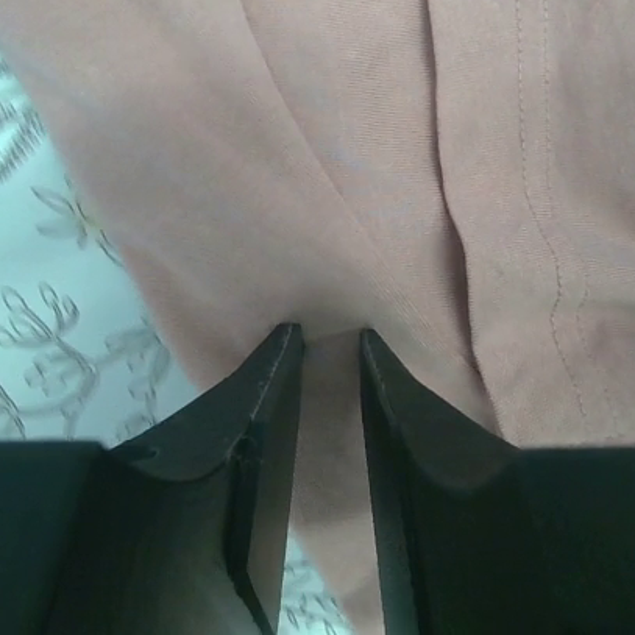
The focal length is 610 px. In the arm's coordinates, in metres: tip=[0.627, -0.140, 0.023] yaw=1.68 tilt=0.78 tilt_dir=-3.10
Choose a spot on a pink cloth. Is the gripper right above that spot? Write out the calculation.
Pink cloth: at (518, 128)
Where the gripper would land: (325, 340)
Error right in the picture ≈ 0.045 m
Error up in the picture ≈ 0.050 m
Picture right, in the arm's axes = (cos(yaw), sin(yaw)) = (cos(1.68), sin(1.68)) = (-0.109, 0.994)
Picture up, in the arm's axes = (-sin(yaw), cos(yaw)) = (-0.994, -0.109)
Move = error right × picture right + error up × picture up = 0.045 × (-0.109, 0.994) + 0.050 × (-0.994, -0.109) = (-0.055, 0.039) m
Goal = tip + move = (0.627, -0.140) + (-0.055, 0.039) = (0.572, -0.101) m
Distance to move = √((-0.055)² + 0.039²) = 0.067 m
Lined up (within 0.02 m)? 0.067 ≥ 0.02, so no
